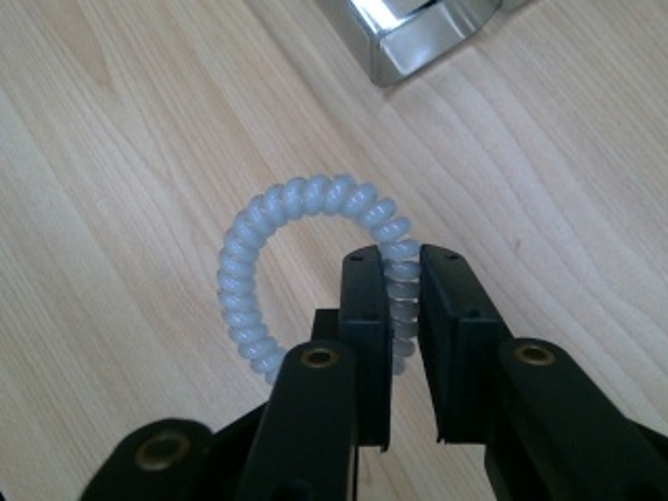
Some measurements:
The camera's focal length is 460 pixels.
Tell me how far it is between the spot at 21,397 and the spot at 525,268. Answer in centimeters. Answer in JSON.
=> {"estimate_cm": 20.6}
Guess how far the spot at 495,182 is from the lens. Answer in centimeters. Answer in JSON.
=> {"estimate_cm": 18.2}
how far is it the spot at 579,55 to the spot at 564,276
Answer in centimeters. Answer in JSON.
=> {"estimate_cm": 9.5}
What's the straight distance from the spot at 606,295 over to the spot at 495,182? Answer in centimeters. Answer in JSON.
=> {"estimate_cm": 6.3}
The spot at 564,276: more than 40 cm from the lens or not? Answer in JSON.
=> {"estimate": false}
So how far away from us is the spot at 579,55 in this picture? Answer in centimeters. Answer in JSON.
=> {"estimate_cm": 18.7}
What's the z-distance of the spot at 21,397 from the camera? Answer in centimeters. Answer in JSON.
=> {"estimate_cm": 18.6}
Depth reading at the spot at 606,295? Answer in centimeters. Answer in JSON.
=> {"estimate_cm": 17.3}
